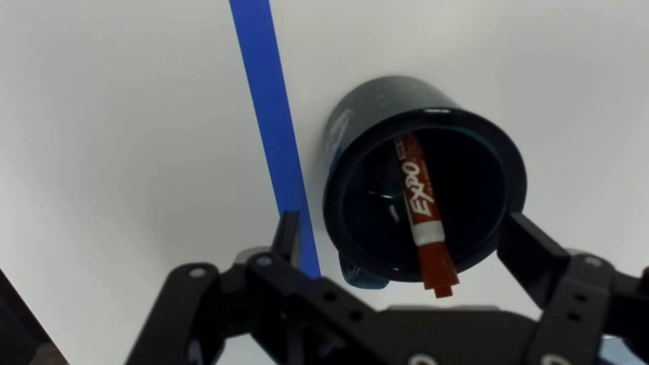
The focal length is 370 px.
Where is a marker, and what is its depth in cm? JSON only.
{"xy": [423, 203], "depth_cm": 20.6}
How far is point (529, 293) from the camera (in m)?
0.14
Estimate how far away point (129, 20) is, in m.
0.23
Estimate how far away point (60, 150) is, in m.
0.26
